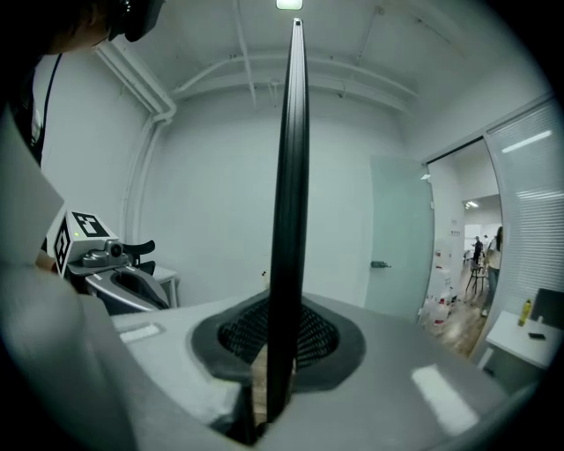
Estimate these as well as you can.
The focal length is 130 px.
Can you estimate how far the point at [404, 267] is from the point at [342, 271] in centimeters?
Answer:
Somewhere around 87cm.
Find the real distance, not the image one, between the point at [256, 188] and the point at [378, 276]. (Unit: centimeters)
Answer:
176cm
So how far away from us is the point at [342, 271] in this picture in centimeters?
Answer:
Around 137cm.
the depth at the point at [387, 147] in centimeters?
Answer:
I'd say 144cm.
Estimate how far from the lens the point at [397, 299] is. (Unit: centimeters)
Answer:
I'd estimate 127cm.
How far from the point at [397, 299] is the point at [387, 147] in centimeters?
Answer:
Looks like 206cm.
